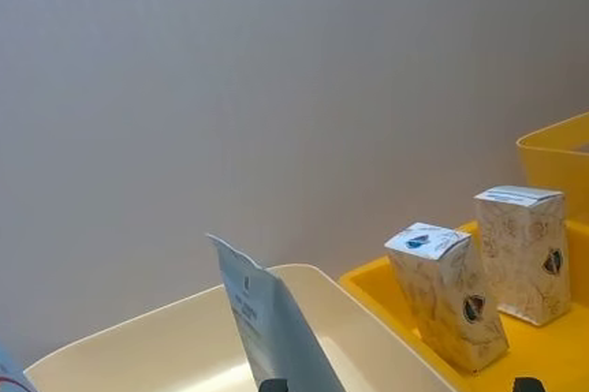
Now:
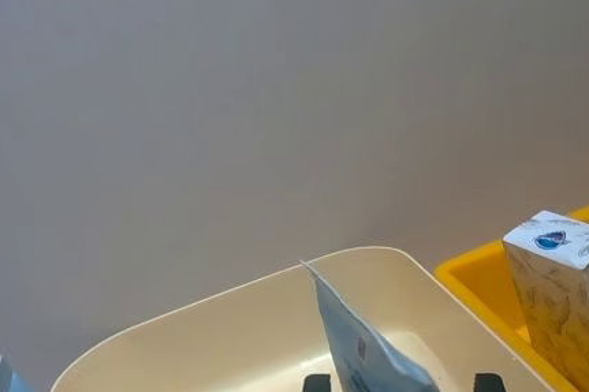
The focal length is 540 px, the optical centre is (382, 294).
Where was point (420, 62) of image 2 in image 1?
[320, 111]
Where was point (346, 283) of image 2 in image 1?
hidden
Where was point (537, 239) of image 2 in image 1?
[408, 242]
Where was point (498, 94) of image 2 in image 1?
[389, 137]
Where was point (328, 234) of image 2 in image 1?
[251, 256]
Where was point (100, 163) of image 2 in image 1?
[48, 198]
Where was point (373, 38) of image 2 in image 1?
[280, 94]
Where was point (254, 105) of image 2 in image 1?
[182, 149]
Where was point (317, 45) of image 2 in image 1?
[233, 100]
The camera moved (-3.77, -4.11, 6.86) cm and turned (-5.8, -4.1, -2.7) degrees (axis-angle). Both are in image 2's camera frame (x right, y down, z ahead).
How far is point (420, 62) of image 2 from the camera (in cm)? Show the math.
In image 1: (320, 111)
Lens distortion: small
Corrected for the turn = (320, 111) rotated by (5.8, 4.1, 2.7) degrees = (367, 47)
Shift in x = 367 - 420 = -53 px
Pixels from centre = 367 - 382 = -15 px
Depth = (focal length * move right - pixels from centre * move ahead) / shift = (540 * (-3.77) - (-15) * 6.86) / (-53) = (-2035.8 - (-102.9)) / (-53) = -1932.9 / (-53) = 36.5 cm
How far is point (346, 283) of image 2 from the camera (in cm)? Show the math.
In image 1: hidden, so can't triangulate
Depth by eye: about 40.8 cm
